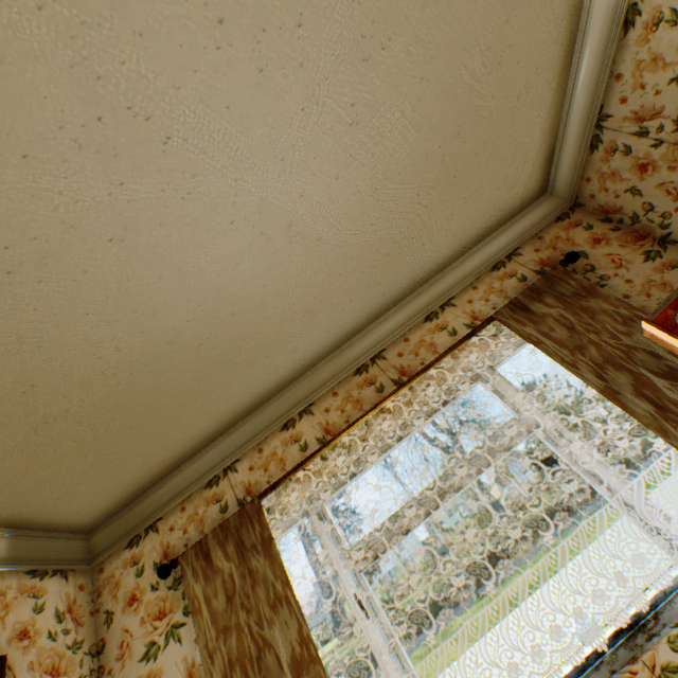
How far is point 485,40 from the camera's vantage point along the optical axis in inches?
80.0

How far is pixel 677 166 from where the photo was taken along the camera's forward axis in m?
2.42

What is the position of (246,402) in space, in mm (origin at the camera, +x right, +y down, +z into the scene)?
(-807, 549, 2951)

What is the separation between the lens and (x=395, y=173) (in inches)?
89.9

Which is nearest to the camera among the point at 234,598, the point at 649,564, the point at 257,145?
the point at 257,145

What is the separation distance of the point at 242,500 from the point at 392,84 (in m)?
3.09

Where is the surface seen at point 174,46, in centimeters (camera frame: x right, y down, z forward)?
(-66, -117, 136)

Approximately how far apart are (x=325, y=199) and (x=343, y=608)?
75.9 m

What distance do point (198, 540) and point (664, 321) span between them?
10.4ft

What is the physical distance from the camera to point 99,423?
90.1 inches

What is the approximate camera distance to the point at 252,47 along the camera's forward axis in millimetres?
1485

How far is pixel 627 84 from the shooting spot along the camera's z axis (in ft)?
7.76

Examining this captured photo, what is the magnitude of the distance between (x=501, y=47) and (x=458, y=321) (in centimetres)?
190

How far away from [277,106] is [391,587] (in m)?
75.1

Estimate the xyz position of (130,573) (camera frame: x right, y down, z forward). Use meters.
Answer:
(-1.69, 1.90, 2.75)

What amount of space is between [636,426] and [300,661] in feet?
227

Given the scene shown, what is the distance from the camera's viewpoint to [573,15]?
2242 millimetres

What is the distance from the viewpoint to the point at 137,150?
150 cm

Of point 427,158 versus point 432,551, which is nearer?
point 427,158

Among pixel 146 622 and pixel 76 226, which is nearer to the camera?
pixel 76 226

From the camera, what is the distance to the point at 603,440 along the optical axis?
179 ft

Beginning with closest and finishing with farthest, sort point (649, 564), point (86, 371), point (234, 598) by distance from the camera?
point (86, 371) < point (234, 598) < point (649, 564)
